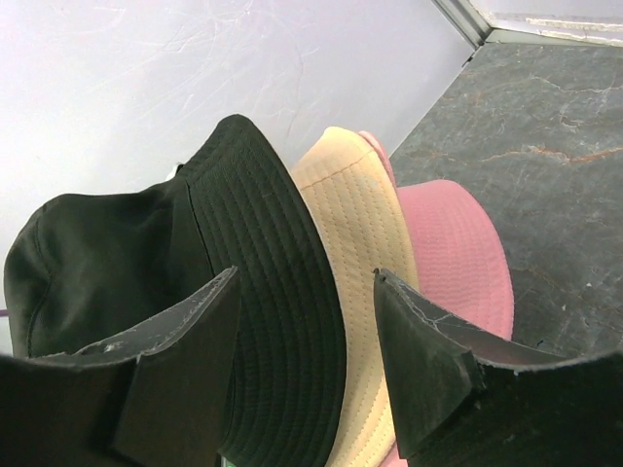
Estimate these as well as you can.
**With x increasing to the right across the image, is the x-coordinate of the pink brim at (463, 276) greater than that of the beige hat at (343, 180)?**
Yes

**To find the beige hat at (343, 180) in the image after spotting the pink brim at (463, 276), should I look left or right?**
Left

